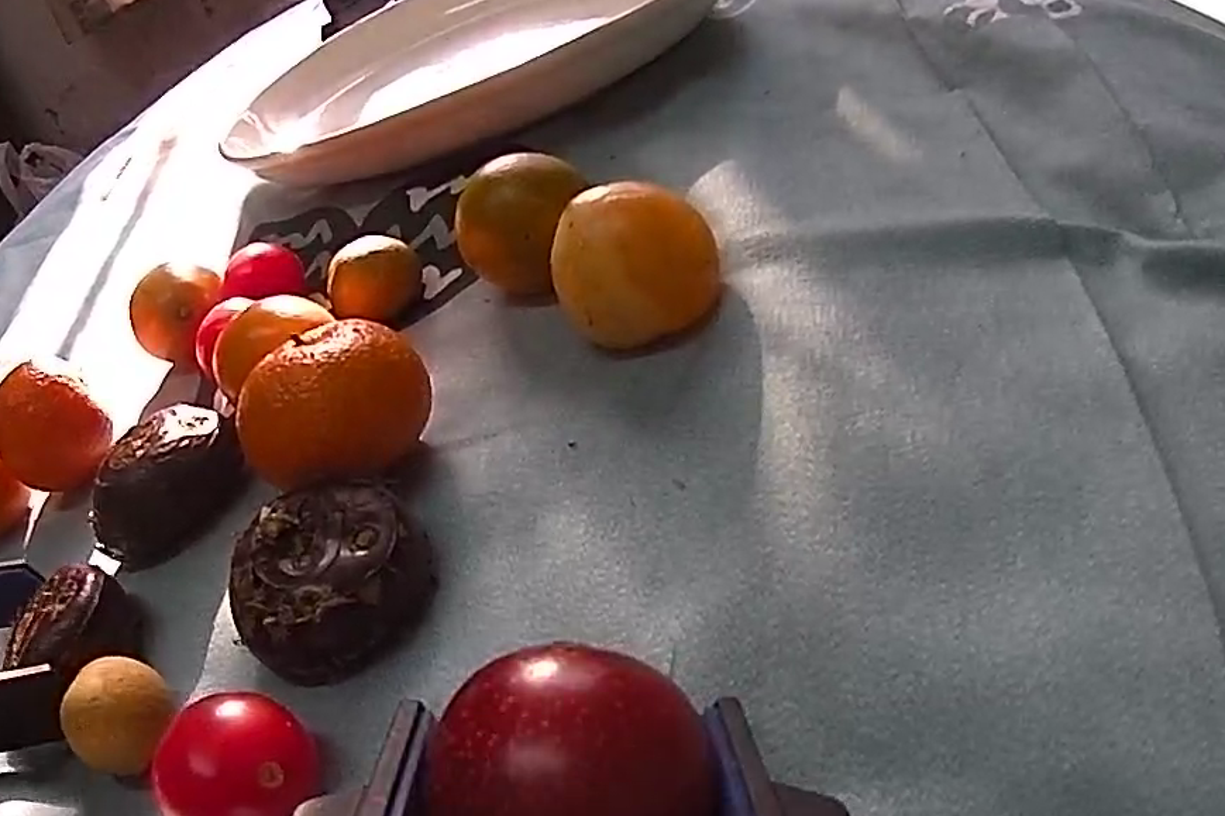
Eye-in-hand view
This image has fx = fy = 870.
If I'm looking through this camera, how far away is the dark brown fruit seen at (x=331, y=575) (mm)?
158 mm

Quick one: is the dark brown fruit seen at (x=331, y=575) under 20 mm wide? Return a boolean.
False

